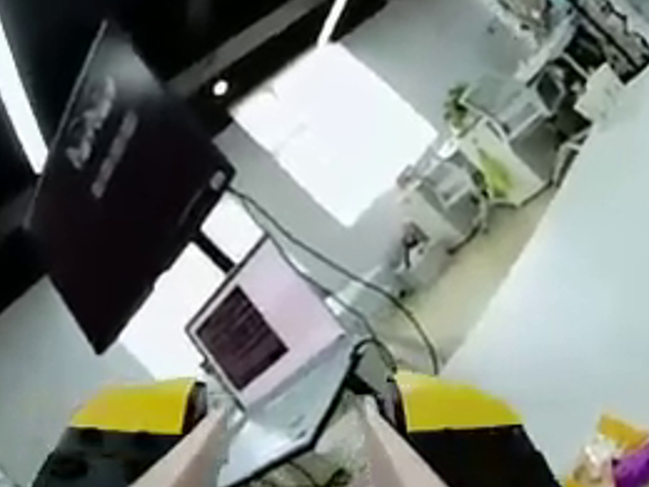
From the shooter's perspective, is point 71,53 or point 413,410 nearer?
point 413,410

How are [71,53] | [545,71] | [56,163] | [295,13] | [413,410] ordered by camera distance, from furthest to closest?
[295,13]
[545,71]
[71,53]
[56,163]
[413,410]

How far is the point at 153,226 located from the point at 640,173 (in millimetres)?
753

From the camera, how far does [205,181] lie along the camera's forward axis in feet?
2.405

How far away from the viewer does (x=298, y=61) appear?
16.925 feet

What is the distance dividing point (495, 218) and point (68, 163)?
13.911 ft

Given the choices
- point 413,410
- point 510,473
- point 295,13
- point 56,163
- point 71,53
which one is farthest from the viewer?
point 295,13

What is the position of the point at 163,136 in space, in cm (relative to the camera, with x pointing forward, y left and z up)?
(75.3, 24.1, 15.6)

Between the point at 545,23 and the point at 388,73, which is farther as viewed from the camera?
the point at 388,73

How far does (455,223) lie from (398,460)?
486.7 centimetres

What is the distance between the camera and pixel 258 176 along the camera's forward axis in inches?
207.00

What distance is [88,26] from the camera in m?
2.917

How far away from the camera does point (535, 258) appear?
2.692 ft

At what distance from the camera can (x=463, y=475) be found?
0.246 feet

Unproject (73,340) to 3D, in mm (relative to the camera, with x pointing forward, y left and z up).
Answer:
(4124, 2103, -916)

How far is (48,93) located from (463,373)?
3.356 metres

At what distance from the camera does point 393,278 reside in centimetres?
521.4

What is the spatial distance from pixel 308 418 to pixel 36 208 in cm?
73.7

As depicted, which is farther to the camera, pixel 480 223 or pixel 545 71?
pixel 480 223

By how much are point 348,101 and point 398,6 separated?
3.831 ft

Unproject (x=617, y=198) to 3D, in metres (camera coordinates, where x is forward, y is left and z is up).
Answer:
(0.677, -0.422, 0.046)

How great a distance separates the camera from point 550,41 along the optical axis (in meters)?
3.574

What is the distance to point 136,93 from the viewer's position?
75.8cm
